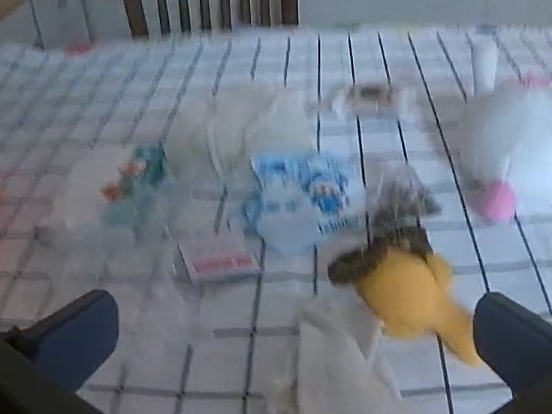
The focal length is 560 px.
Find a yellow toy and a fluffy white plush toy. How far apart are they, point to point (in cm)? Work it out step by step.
Yellow toy: pixel (400, 279), depth: about 32.6 cm
Fluffy white plush toy: pixel (526, 140), depth: about 38.2 cm
Gap across the image: about 13.5 cm
Depth gap = 38.2 - 32.6 = 5.6 cm
Distance = sqrt(gap across the image^2 + depth gap^2) = sqrt(13.5^2 + 5.6^2) = 14.6 cm
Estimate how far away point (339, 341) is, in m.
0.299
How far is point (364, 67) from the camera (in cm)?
63.4
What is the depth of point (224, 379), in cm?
30.9
